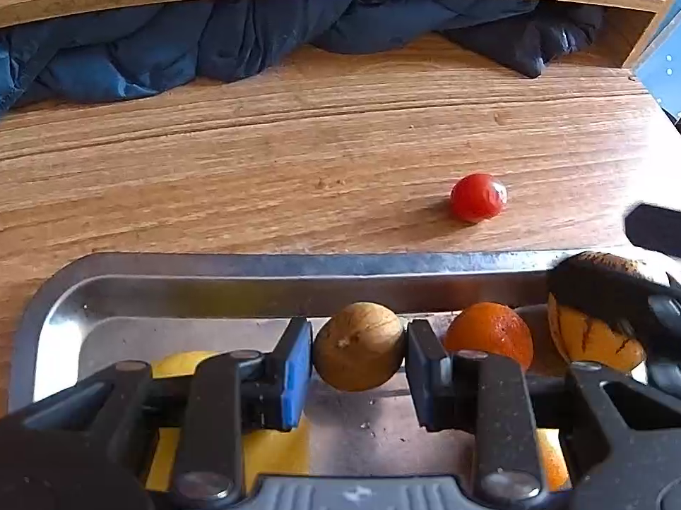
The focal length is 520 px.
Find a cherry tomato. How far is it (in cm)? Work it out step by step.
Position in the image: (478, 198)
Opposite edges: (449, 198), (507, 198)
Span in the image = 507 − 449 = 58 px
Real span ≈ 2.7 cm
Depth = focal length × real span / span in the image = 520 × 2.7 / 58 = 24.2 cm
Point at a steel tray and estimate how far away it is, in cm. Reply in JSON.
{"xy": [213, 272], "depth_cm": 18.5}
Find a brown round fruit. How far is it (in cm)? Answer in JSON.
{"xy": [358, 346], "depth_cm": 13.6}
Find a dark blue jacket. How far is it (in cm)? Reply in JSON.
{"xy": [72, 64], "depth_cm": 21.8}
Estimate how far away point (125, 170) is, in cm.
21.8
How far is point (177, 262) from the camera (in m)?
0.184
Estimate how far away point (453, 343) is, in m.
0.185
